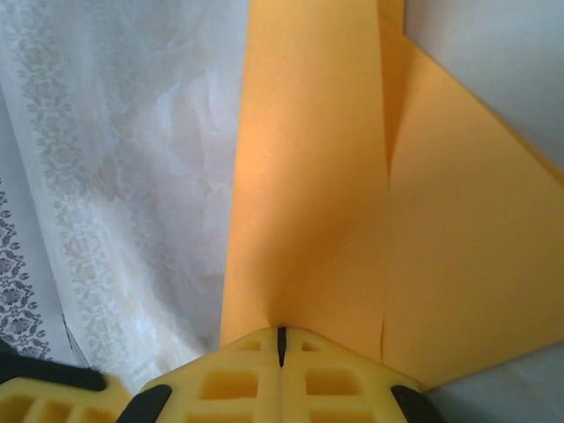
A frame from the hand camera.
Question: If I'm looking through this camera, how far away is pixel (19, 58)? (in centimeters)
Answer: Around 35.0 centimeters.

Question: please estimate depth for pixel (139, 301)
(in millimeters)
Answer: Maybe 208 millimeters.

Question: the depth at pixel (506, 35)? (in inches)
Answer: Maybe 1.7 inches.

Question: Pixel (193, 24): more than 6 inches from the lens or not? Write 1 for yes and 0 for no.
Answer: 0

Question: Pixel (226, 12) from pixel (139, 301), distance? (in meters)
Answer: They're about 0.176 meters apart.

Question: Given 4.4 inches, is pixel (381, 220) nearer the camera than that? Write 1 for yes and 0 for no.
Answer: 1

